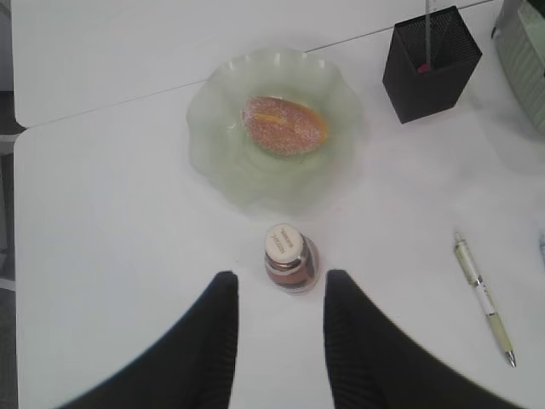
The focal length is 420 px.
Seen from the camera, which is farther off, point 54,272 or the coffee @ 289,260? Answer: I'd go with point 54,272.
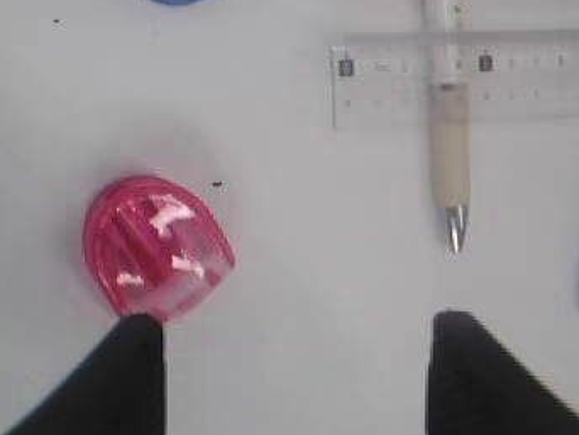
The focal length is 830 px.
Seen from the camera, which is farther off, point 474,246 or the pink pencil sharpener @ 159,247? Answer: I'd go with point 474,246.
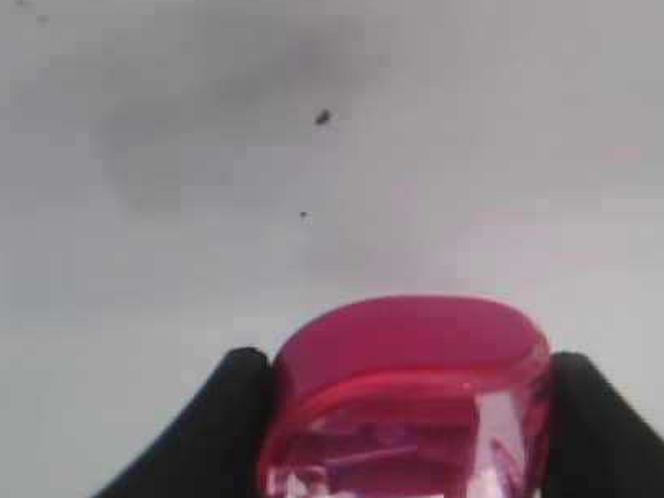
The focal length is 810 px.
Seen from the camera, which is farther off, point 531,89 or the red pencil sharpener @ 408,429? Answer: I'd go with point 531,89.
